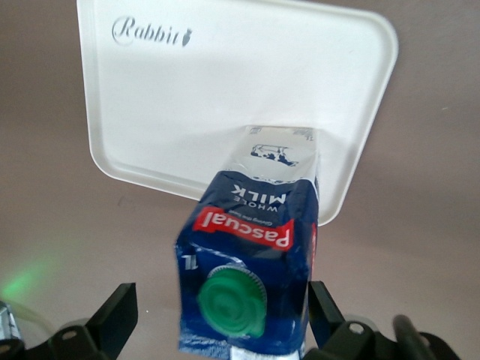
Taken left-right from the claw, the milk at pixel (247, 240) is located 1.4 cm to the right.
